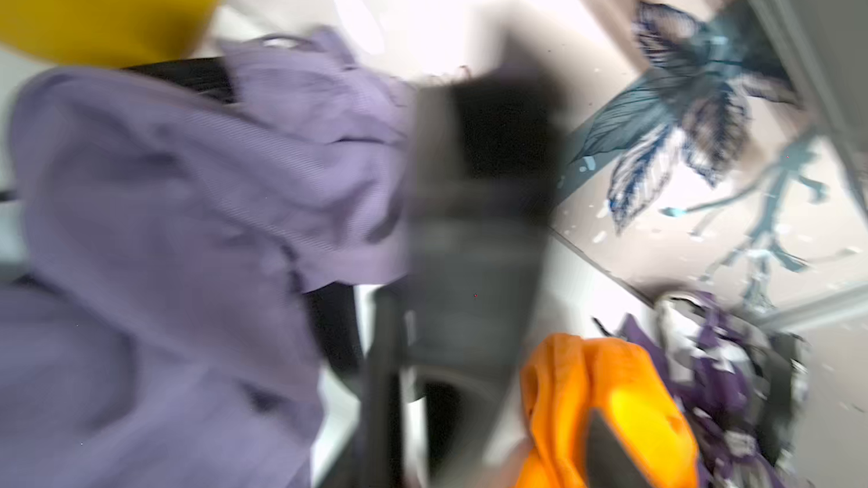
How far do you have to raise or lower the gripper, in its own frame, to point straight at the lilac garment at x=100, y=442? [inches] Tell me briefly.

Shift 2.8 in down.

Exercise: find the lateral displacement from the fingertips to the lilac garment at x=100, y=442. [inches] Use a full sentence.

The lateral offset of the lilac garment at x=100, y=442 from the gripper fingertips is 6.4 in to the left.

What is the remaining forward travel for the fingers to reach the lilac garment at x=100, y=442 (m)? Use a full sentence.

The along-axis distance from the fingertips to the lilac garment at x=100, y=442 works out to 0.044 m.

